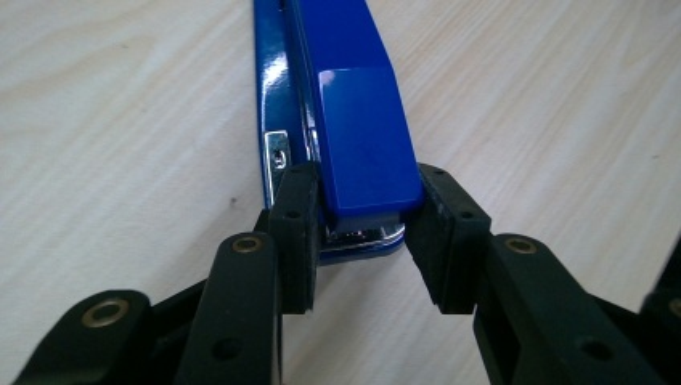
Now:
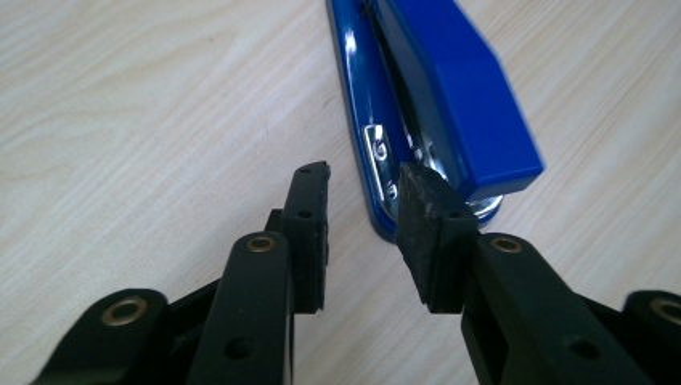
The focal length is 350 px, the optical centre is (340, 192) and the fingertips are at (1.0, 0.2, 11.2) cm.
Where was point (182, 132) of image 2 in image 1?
[95, 156]
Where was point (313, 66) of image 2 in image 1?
[246, 73]
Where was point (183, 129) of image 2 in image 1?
[97, 152]
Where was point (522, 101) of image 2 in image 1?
[472, 103]
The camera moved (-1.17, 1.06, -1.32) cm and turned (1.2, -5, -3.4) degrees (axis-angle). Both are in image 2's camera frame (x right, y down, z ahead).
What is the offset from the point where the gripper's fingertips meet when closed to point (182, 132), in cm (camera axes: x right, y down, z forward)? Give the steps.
In image 1: (95, 156)
Lens distortion: small
Corrected for the turn = (95, 156) rotated by (-1.2, 5, 3.4) degrees = (141, 152)
Disparity in x = 141 - 182 = -41 px
Pixels from centre = 141 - 340 = -199 px
Depth = (focal length · move right - pixels from centre · move ahead) / disparity = (350 · (-1.17) - (-199) · (-1.32)) / (-41) = (-409.5 - 262.68) / (-41) = -672.18 / (-41) = 16.4 cm
Right of the camera = (x - centre x) · depth / focal length = (182 - 340) · 16.4 / 350 = -7.4 cm
Down from the camera = (y - centre y) · depth / focal length = (132 - 192) · 16.4 / 350 = -2.8 cm
Offset = (right, down, depth) - fingertips = (-7.4, -2.8, 16.4) - (1.0, 0.2, 11.2) = (-8.4, -3.0, 5.2) cm
Between the fingers? no
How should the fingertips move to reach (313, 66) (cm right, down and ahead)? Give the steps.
In image 1: (246, 73)
Lens distortion: small
Corrected for the turn = (246, 73) rotated by (-1.2, 5, 3.4) degrees = (285, 79)
Disparity in x = 285 - 313 = -28 px
Pixels from centre = 285 - 340 = -55 px
Depth = (focal length · move right - pixels from centre · move ahead) / disparity = (350 · (-1.17) - (-55) · (-1.32)) / (-28) = (-409.5 - 72.6) / (-28) = -482.1 / (-28) = 17.2 cm
Right of the camera = (x - centre x) · depth / focal length = (313 - 340) · 17.2 / 350 = -1.3 cm
Down from the camera = (y - centre y) · depth / focal length = (66 - 192) · 17.2 / 350 = -6.2 cm
Offset = (right, down, depth) - fingertips = (-1.3, -6.2, 17.2) - (1.0, 0.2, 11.2) = (-2.3, -6.4, 6.0) cm
Between the fingers? no
